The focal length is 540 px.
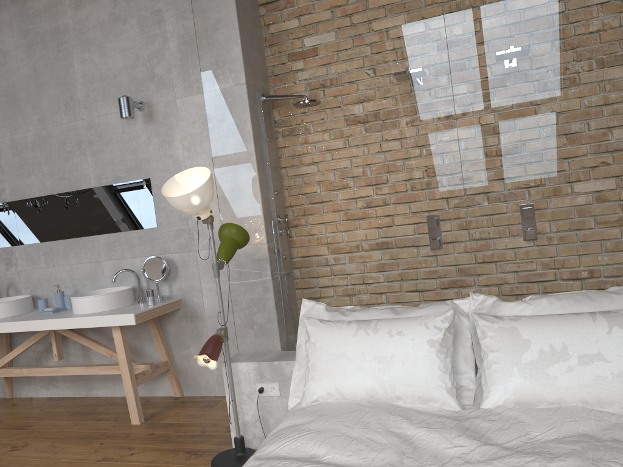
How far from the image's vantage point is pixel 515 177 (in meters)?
2.67

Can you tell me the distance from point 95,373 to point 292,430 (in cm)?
243

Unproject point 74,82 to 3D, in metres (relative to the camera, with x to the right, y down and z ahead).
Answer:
(-1.87, -1.19, 4.25)

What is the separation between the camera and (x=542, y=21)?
101 inches

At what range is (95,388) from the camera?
14.5ft

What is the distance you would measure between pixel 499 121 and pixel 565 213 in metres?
0.55

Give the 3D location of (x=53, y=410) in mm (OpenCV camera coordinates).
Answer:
(-2019, 1381, 4217)

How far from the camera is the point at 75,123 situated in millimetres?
4282

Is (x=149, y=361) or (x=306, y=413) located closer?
(x=306, y=413)

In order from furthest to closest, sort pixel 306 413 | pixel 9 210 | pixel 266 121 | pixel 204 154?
pixel 9 210
pixel 204 154
pixel 266 121
pixel 306 413

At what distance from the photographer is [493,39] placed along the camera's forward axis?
2.65 m

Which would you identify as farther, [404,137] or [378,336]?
[404,137]

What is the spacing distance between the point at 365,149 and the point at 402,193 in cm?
31

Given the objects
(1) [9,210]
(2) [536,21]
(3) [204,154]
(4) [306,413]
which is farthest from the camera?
(1) [9,210]

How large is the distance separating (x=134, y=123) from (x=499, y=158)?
8.94 ft

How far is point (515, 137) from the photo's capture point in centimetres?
265

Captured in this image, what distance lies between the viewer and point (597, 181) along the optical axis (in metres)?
2.55

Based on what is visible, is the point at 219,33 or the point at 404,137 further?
the point at 219,33

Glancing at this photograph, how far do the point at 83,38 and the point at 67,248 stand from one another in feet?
5.47

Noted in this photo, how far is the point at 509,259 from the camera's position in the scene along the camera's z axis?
2704 millimetres

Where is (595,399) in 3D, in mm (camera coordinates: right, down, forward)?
(1071, 625, 2032)

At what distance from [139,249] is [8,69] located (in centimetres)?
192

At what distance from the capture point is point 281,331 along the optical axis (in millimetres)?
3144
